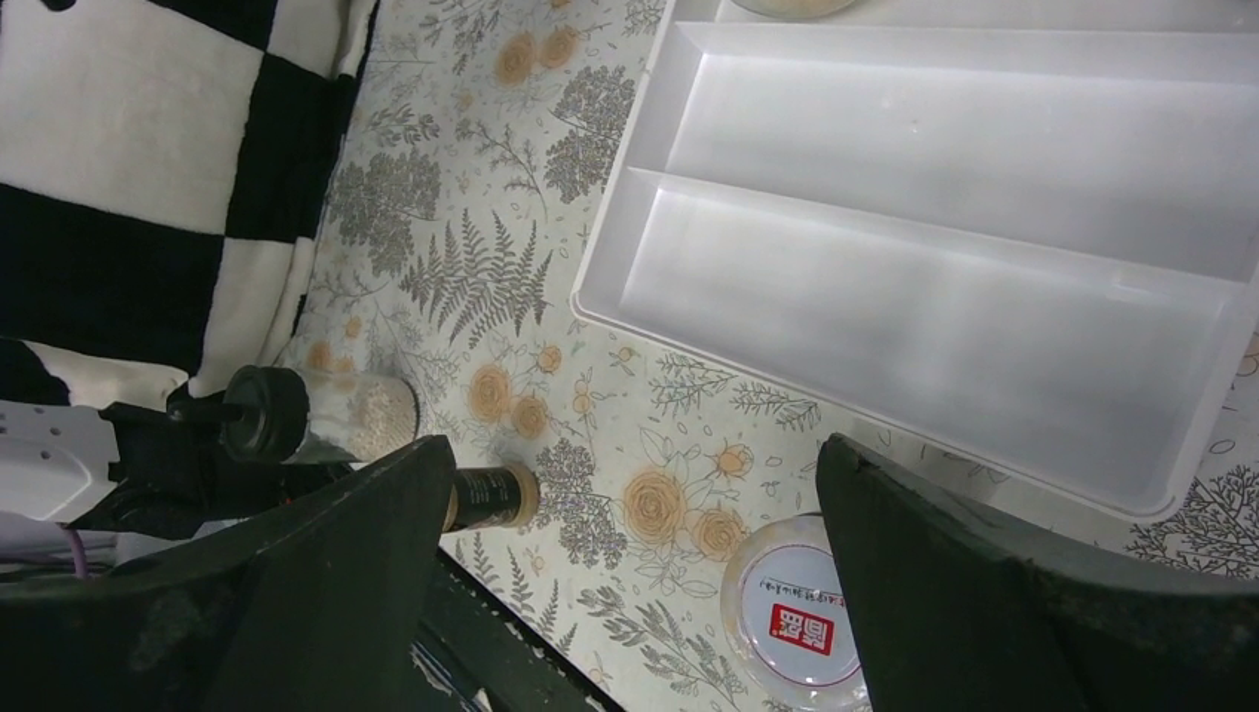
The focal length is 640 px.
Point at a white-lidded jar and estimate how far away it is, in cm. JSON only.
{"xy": [784, 608], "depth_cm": 21.1}
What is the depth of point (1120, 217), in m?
0.25
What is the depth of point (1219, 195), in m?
0.23
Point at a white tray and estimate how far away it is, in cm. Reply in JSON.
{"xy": [928, 221], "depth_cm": 28.8}
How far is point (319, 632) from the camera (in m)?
0.09
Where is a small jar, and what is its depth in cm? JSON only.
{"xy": [316, 416], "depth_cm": 43.2}
